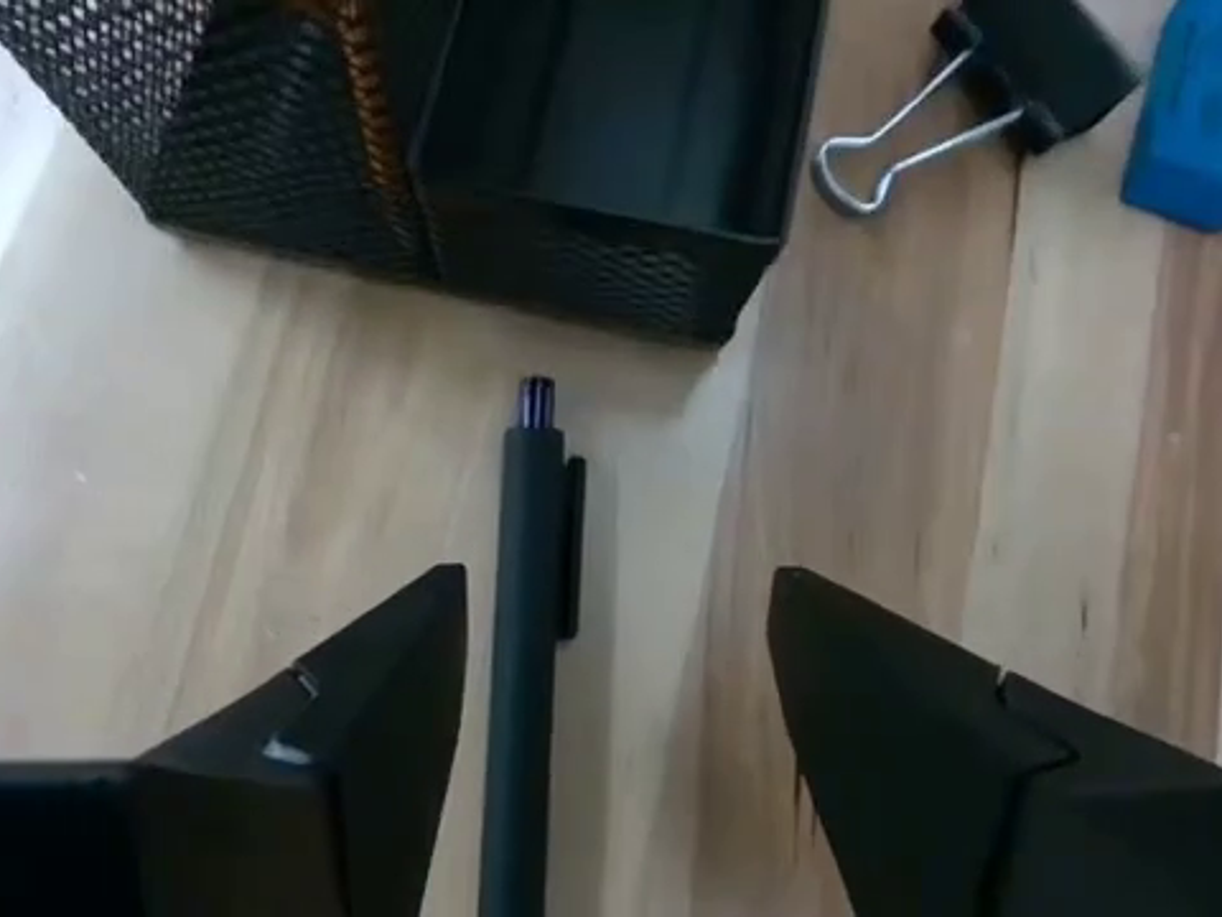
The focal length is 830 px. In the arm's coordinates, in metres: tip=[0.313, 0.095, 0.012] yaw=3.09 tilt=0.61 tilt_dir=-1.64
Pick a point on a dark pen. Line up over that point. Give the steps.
Dark pen: at (523, 587)
Spot straight below the gripper: (622, 624)
Error right in the image ≈ -0.015 m
Error up in the image ≈ 0.005 m
Image right, in the arm's axes = (cos(yaw), sin(yaw)) = (cos(3.09), sin(3.09)) = (-0.999, 0.052)
Image up, in the arm's axes = (-sin(yaw), cos(yaw)) = (-0.052, -0.999)
Move = error right · image right + error up · image up = -0.015 · (-0.999, 0.052) + 0.005 · (-0.052, -0.999) = (0.015, -0.006) m
Target = tip + move = (0.313, 0.095) + (0.015, -0.006) = (0.328, 0.089) m
Length of the move = √(0.015² + (-0.006)²) = 0.016 m
Lined up before moving (within 0.02 m)? 0.016 < 0.02, so yes
